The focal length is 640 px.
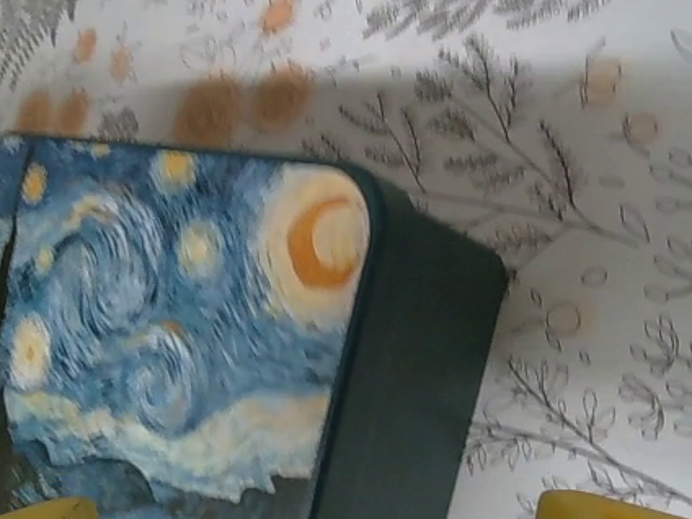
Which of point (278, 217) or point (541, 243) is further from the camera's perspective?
point (541, 243)

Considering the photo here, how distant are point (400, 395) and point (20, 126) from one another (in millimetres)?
321

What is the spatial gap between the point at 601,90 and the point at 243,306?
0.387ft

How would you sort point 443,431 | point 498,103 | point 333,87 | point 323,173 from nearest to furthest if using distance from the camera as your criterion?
point 323,173, point 443,431, point 498,103, point 333,87

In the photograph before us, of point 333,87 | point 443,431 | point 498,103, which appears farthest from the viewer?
point 333,87

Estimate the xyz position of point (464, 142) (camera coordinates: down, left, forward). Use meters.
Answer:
(-0.037, -0.037, 0.204)

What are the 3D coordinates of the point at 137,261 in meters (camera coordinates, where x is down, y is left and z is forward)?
(0.001, 0.055, 0.165)

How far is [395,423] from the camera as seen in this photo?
14.5 cm

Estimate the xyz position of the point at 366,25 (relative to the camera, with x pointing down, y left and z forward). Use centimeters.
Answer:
(-8.5, -0.7, 23.5)

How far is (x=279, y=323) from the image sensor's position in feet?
0.445

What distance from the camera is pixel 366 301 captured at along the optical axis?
0.127 meters

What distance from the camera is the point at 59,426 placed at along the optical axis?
0.173 m

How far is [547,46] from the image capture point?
0.195m

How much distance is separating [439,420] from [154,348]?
0.075 meters

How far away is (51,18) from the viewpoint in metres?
0.366

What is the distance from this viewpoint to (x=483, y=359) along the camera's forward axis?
18.5 cm

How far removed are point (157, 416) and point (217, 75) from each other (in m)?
0.171

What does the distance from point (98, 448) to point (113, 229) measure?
0.193ft

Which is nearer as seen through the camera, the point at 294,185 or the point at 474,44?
the point at 294,185

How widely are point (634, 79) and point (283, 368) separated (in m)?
0.125

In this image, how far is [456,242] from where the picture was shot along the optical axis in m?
0.158

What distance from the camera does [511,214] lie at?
0.628 ft

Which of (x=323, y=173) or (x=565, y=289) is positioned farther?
(x=565, y=289)
